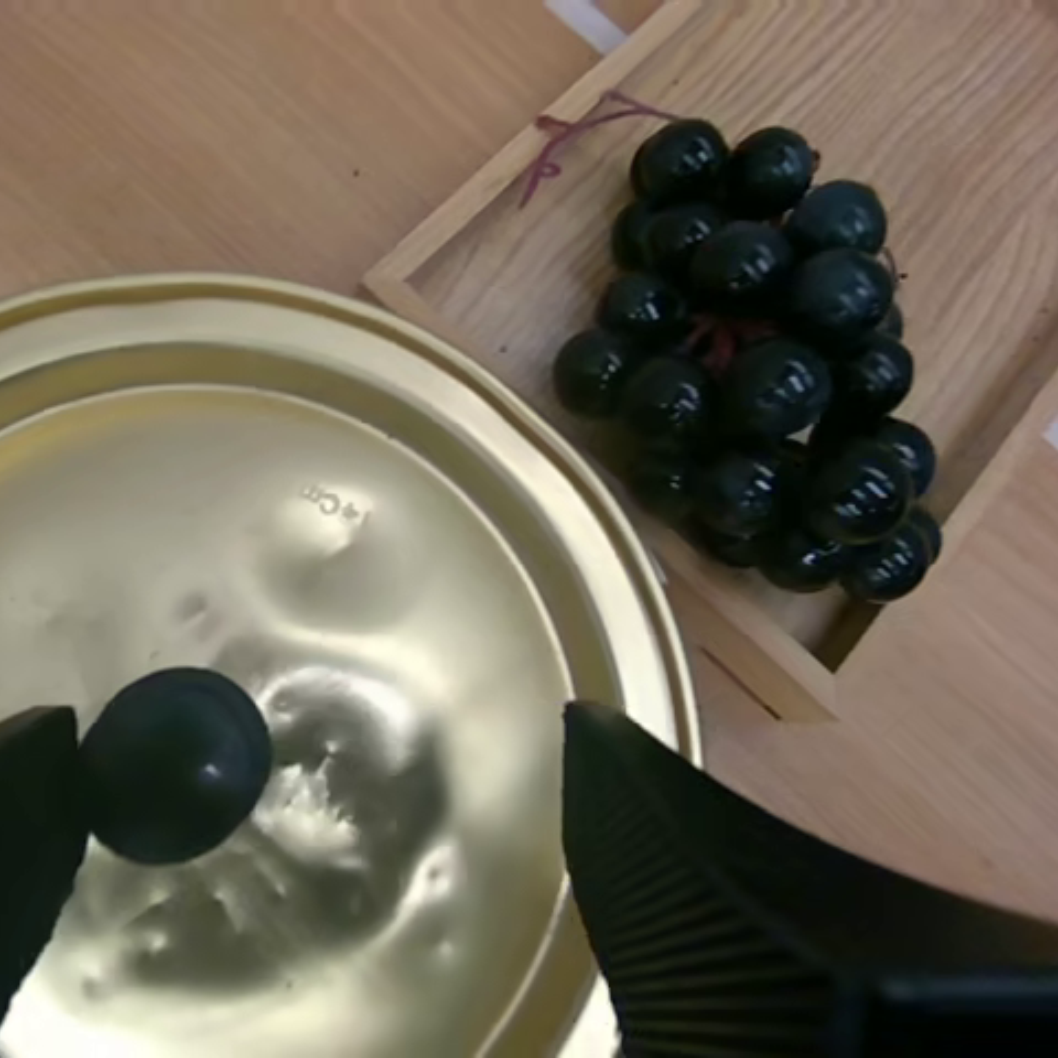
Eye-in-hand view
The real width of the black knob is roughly 1.1 inches.
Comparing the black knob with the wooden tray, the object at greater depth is the wooden tray.
